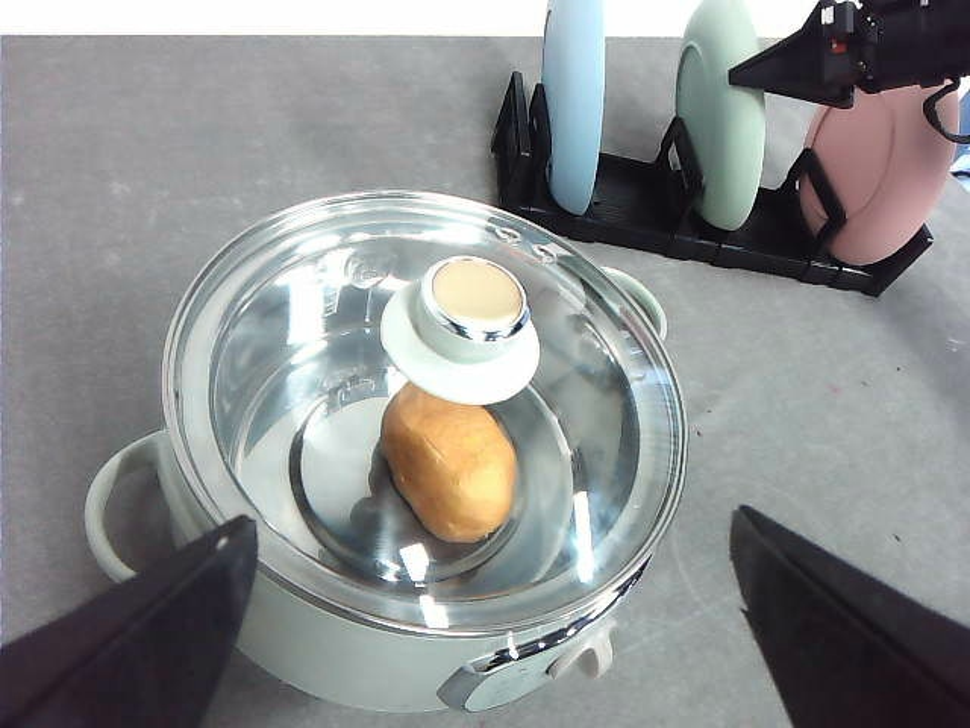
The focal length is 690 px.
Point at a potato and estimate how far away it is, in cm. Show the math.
Pixel: (449, 454)
Endpoints: (399, 391), (498, 526)
Apparent span = √((498 - 399)² + (526 - 391)²) = 167 px
True span ≈ 8.7 cm
Depth = focal length × true span / apparent span = 690 × 8.7 / 167 = 35.9 cm
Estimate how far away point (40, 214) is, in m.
0.495
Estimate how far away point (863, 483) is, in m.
0.553
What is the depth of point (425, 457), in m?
0.350
